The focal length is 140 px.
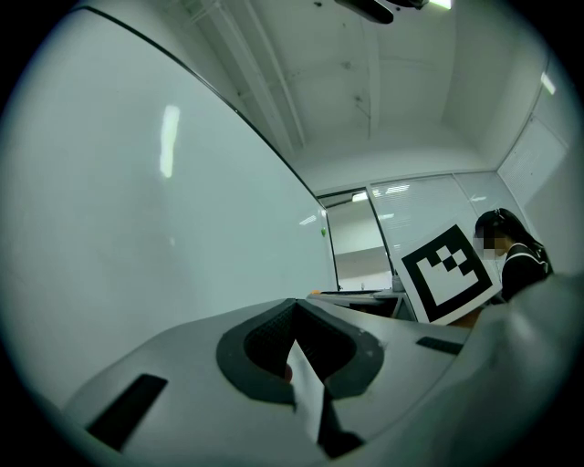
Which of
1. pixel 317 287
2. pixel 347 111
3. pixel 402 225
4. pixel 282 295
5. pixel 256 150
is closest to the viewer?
pixel 282 295

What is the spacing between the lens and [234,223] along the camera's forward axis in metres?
0.19

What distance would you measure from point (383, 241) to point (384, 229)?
117mm

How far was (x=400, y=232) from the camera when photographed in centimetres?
113.3

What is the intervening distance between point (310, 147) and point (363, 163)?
850mm

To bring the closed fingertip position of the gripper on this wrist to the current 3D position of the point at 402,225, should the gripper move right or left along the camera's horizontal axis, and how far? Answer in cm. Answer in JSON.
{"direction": "right", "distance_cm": 106.3}

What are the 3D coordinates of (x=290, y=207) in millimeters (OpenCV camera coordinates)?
(-8, -66, 362)

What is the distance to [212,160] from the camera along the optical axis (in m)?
0.18

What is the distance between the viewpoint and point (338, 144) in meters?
1.76

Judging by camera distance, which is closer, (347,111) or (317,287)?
(317,287)

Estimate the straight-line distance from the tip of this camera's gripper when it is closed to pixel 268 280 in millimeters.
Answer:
121

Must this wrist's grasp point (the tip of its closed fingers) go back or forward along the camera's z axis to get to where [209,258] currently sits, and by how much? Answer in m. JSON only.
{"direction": "forward", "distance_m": 0.034}

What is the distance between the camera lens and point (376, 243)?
106.60 inches

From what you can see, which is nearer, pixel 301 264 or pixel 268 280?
pixel 268 280

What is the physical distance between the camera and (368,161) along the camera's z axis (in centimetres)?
151.5

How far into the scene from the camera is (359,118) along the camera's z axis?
5.408ft

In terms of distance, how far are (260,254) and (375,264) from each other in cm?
314.1

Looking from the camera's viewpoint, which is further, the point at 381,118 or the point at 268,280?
the point at 381,118

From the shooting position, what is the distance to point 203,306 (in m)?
0.12

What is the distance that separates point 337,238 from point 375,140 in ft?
6.83

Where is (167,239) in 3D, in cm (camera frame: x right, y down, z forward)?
(-12.5, 0.7, 10.9)

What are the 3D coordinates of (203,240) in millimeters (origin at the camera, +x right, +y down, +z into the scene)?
(-104, 9, 144)

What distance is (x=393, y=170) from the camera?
136.9 centimetres

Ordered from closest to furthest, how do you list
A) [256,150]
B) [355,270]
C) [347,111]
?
[256,150] < [347,111] < [355,270]

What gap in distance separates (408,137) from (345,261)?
2.62 m

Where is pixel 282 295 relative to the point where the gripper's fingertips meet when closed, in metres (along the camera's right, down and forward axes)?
(-0.028, 0.061, 0.123)

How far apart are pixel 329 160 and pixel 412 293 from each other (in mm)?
1944
